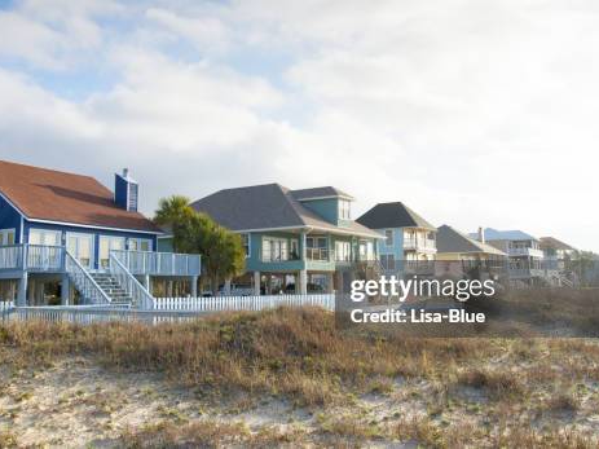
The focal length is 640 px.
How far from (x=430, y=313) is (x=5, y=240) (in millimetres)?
19968

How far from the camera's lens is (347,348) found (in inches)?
565

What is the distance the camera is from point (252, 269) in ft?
135

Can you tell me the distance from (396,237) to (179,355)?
171ft

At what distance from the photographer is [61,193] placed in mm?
33497

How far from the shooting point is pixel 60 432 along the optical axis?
10564 mm

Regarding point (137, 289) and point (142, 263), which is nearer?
point (137, 289)

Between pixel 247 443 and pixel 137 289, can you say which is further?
pixel 137 289

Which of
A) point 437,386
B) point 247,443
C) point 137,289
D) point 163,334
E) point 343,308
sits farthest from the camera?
point 137,289

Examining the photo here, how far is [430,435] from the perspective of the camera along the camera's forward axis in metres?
10.1

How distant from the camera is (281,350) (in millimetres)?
14179

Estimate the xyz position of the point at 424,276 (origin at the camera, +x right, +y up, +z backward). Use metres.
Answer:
(6.58, -2.72, -33.98)

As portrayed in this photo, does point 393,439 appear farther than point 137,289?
No

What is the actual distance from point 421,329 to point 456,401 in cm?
509

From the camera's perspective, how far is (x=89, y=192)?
36409 mm

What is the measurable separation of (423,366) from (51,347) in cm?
843

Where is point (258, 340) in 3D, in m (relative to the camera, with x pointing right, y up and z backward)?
(-0.95, -2.65, -14.52)

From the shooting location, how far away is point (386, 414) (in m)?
11.4

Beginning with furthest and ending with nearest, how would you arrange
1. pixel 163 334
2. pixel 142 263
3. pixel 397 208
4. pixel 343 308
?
1. pixel 397 208
2. pixel 142 263
3. pixel 343 308
4. pixel 163 334

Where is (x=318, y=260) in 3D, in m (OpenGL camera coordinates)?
(1.29, -2.43, -42.86)

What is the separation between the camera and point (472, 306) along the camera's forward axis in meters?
28.4

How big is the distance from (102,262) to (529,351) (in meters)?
22.5

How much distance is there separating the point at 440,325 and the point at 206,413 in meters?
9.17
